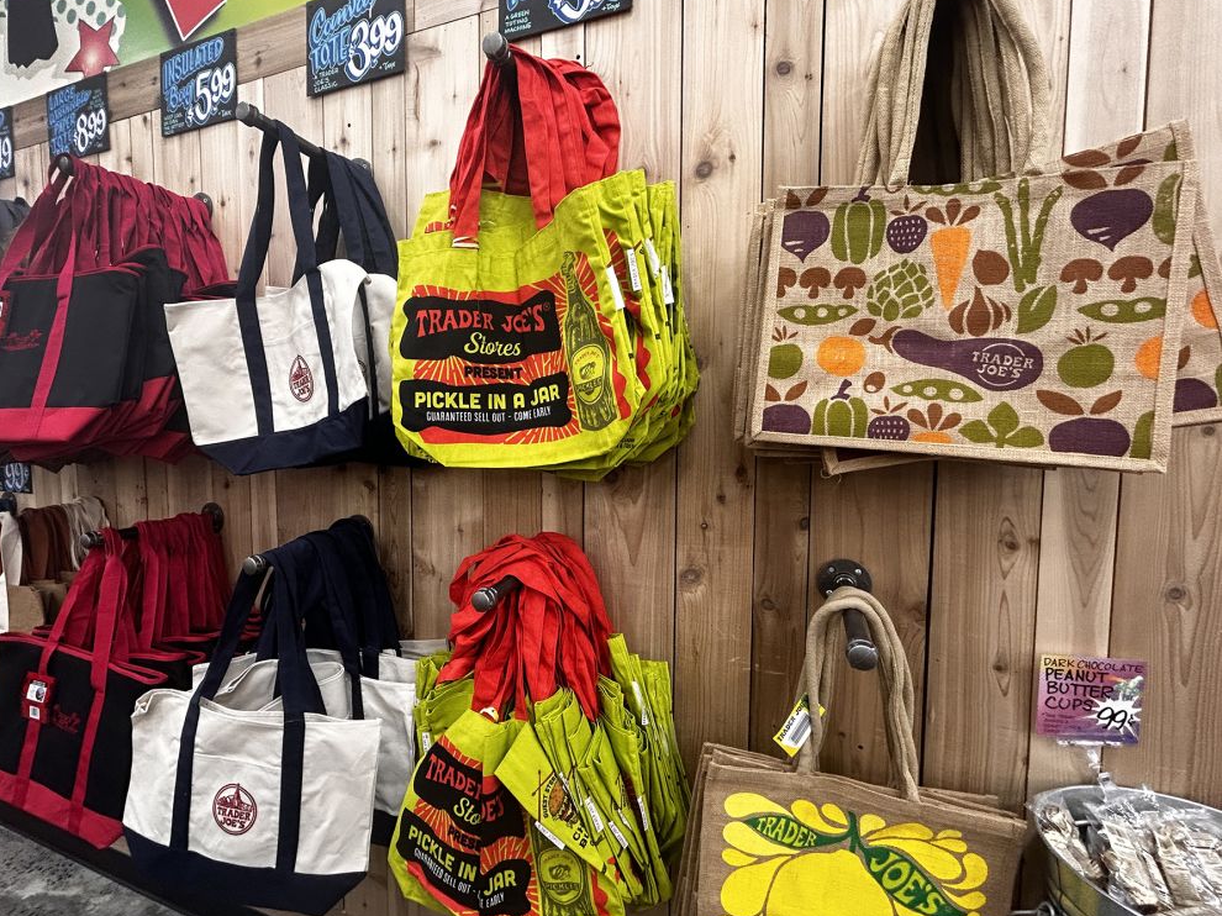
Length of the stacked tote bag at pixel 542,291?
505 millimetres

Width across the stacked tote bag at pixel 542,291, please.
350 millimetres

Any idea how wide the jute bag with vegetable print at pixel 976,283 is?
484 millimetres

Depth of the stacked tote bag at pixel 542,291 from the viewer?
985 millimetres

Find the real distance, not the image one, between the blue price sign at pixel 357,33 and the stacked tote bag at pixel 542,291.
657 millimetres

